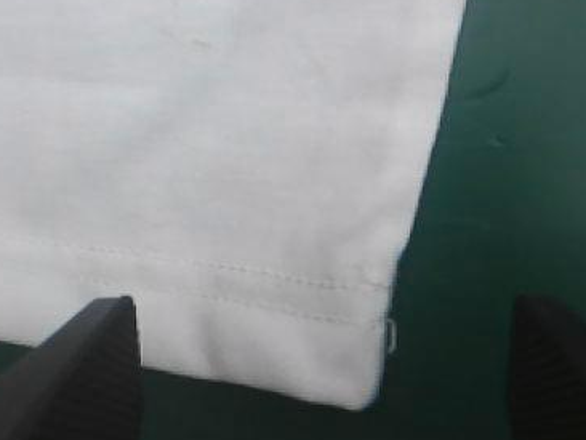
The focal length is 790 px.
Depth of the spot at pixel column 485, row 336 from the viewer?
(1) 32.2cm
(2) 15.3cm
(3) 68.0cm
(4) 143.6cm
2
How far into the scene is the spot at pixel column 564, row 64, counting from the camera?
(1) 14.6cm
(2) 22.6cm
1
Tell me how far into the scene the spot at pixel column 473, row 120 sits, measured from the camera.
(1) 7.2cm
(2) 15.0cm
2
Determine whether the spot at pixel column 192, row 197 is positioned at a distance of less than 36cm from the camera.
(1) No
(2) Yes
2
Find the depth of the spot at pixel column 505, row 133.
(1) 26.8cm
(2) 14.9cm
2
